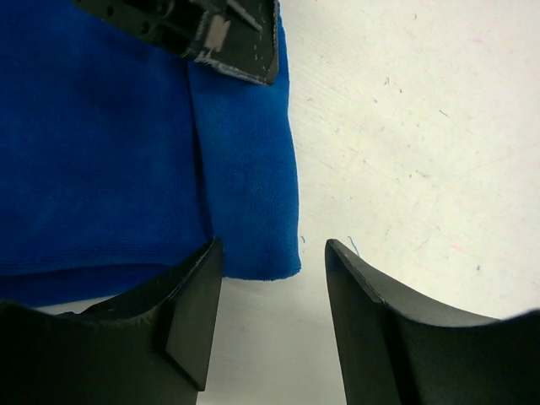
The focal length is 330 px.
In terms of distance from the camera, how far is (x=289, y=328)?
22.9 cm

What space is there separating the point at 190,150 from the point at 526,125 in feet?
1.081

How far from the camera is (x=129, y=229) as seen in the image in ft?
0.581

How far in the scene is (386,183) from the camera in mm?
259

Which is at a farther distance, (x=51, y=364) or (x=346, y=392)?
(x=346, y=392)

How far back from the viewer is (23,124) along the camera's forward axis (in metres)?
0.164

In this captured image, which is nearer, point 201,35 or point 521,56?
point 201,35

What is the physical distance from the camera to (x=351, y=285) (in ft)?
0.325

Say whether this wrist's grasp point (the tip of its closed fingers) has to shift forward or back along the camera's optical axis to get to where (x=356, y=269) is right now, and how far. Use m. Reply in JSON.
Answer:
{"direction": "back", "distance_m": 0.044}

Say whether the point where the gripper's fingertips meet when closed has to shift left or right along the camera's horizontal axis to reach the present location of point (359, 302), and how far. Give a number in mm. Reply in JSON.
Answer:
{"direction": "right", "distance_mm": 24}

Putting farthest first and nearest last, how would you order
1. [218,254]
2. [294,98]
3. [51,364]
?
1. [294,98]
2. [218,254]
3. [51,364]

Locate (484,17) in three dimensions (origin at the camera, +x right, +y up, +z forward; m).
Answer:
(0.191, 0.175, 0.301)

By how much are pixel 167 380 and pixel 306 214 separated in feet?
0.552

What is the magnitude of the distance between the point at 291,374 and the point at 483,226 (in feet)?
0.711

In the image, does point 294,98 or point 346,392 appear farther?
point 294,98

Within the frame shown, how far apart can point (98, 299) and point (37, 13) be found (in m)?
0.151

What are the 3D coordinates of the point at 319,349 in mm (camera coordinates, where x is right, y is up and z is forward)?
(31, -102, 237)

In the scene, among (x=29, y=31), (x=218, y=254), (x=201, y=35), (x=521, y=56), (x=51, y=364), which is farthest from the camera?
(x=521, y=56)

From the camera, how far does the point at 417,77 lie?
0.271 metres

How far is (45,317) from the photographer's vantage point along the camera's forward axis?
0.132 ft

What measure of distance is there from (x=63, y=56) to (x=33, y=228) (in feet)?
0.292

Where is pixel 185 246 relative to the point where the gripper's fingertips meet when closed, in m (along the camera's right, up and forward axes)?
(-0.050, -0.004, 0.038)

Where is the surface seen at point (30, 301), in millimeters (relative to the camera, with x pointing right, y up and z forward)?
(-128, -49, 170)

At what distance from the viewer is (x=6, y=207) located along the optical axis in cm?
15.9

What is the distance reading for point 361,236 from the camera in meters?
0.250

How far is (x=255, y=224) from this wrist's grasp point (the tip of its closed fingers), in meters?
0.023
